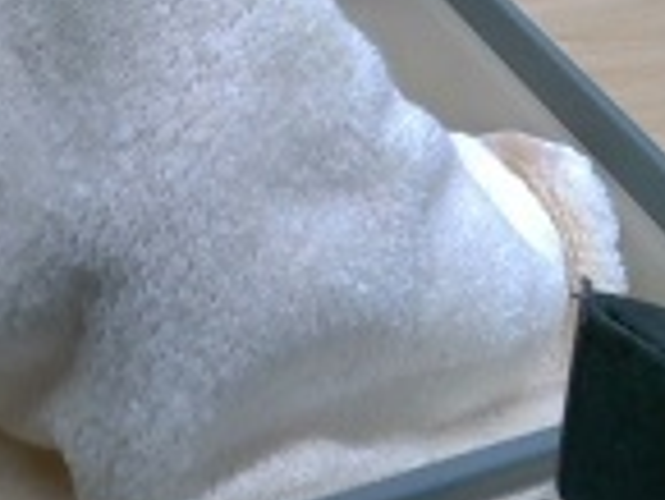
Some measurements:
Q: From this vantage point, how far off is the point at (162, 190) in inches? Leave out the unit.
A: 5.9
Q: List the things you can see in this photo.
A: A fluffy white cloth-like item, a container with a grey rim, a dark piece at the right edge that is probably part of the gripper, and a light wood-toned surface.
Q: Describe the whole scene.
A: A fluffy white item, softly folded, fills most of a container with a grey rim. A dark, angular piece, probably part of the gripper, juts in at the lower right. A pale wood-toned surface shows beyond the rim at the upper right, and the picture is a little blurry.
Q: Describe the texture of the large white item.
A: Fluffy, like terry cloth or fleece
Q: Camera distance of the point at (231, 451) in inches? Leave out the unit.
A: 6.8
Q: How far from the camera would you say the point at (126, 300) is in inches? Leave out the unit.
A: 6.1
